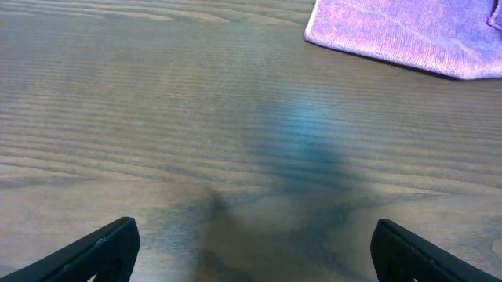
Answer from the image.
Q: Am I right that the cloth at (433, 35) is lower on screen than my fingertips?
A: No
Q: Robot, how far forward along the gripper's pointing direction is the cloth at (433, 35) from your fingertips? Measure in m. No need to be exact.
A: Approximately 0.20 m
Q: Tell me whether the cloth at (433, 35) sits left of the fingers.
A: No
